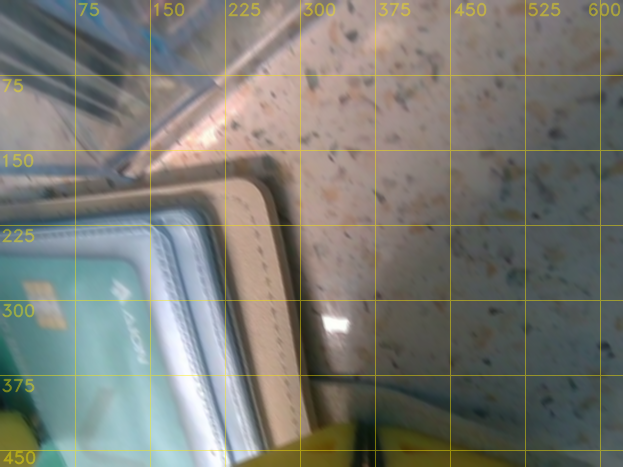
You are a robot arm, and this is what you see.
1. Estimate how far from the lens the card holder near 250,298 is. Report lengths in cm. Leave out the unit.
8.4
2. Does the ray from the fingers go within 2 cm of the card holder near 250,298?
no
